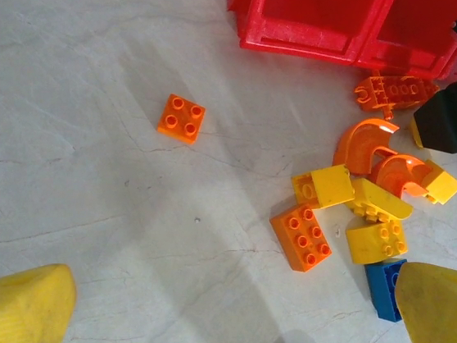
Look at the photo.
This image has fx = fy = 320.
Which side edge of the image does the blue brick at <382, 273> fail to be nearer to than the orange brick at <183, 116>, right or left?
left

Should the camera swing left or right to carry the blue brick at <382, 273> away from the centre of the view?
left

